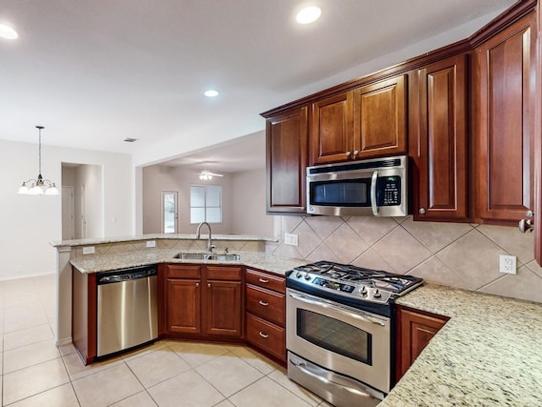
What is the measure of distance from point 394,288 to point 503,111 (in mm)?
1187

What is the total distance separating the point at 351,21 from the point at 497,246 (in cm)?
174

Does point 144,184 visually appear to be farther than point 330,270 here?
Yes

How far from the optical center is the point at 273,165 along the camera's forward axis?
9.23ft

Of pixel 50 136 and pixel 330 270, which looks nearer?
pixel 330 270

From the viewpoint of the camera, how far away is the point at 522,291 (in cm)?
180

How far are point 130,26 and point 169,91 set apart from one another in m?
1.13

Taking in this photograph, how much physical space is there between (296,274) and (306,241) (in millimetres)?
669

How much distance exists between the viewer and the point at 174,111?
11.7 ft

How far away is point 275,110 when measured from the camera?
2.76 m

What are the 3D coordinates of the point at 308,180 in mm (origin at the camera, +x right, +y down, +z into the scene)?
(320, -199, 2476)

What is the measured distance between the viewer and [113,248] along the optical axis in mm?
3286

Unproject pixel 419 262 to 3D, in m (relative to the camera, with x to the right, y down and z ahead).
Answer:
(1.14, 0.45, 2.22)

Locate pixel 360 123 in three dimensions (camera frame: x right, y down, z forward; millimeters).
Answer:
(674, -606, 2166)

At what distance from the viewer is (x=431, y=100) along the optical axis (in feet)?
6.04

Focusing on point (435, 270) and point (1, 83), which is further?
point (1, 83)

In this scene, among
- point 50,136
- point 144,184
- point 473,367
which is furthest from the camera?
point 144,184

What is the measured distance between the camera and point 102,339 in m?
2.56

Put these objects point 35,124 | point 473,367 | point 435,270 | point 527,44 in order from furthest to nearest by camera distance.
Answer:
1. point 35,124
2. point 435,270
3. point 527,44
4. point 473,367

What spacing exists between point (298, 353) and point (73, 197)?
308 inches

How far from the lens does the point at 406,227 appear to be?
230 centimetres

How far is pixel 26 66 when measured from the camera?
233cm

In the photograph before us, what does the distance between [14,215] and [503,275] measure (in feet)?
23.5
